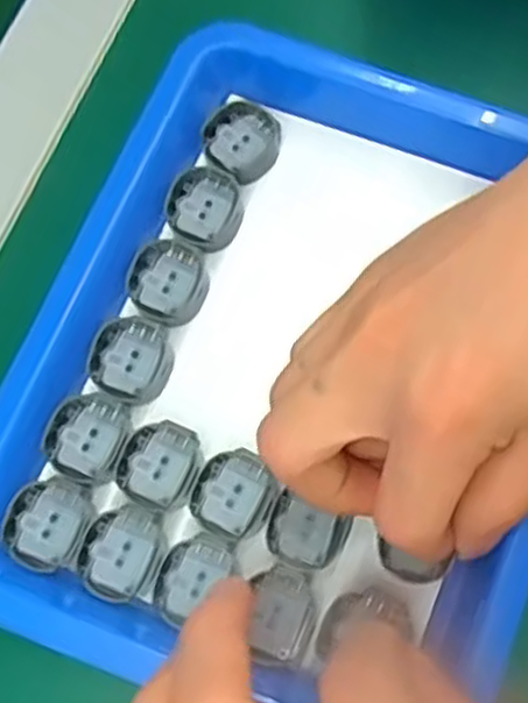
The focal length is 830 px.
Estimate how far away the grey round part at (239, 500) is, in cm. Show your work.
Edges: (254, 453), (214, 532)
Real size ≈ 2.9 cm
Size in pixels = √((254 - 214)² + (532 - 453)²) = 89 px
Depth = focal length · real size / size in pixels = 830 · 2.9 / 89 = 27.0 cm
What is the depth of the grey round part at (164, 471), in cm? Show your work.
Edges: (178, 425), (141, 503)
Real size ≈ 2.9 cm
Size in pixels = √((178 - 141)² + (503 - 425)²) = 86 px
Depth = focal length · real size / size in pixels = 830 · 2.9 / 86 = 28.0 cm
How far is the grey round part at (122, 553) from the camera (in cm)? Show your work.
Edges: (125, 504), (125, 602)
Real size ≈ 3.1 cm
Size in pixels = 602 - 504 = 98 px
Depth = focal length · real size / size in pixels = 830 · 3.1 / 98 = 26.3 cm
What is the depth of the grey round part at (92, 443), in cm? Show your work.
Edges: (104, 395), (69, 476)
Real size ≈ 2.9 cm
Size in pixels = √((104 - 69)² + (476 - 395)²) = 88 px
Depth = focal length · real size / size in pixels = 830 · 2.9 / 88 = 27.4 cm
